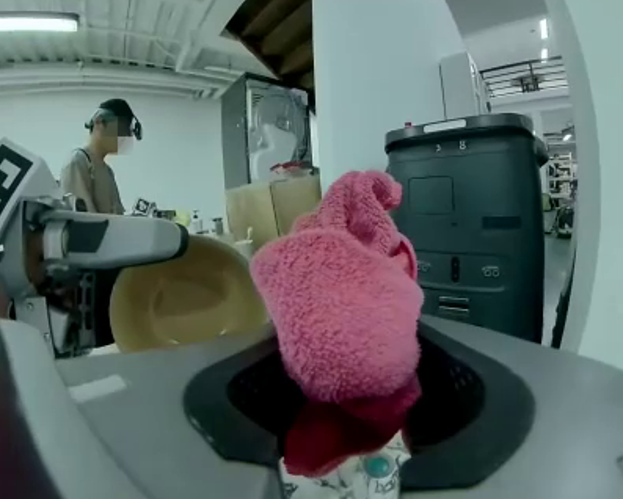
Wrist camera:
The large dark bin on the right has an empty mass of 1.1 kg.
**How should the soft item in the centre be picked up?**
Pinch a fold and lift

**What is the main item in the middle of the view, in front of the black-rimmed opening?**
A fuzzy pink cloth

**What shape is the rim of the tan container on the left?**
Its rim is round.

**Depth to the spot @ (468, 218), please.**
~0.617 m

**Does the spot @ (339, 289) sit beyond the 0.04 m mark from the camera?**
Yep

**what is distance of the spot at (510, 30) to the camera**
~2.256 m

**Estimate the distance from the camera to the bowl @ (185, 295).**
~0.200 m

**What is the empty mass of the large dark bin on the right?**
Its empty mass is 1.1 kg.

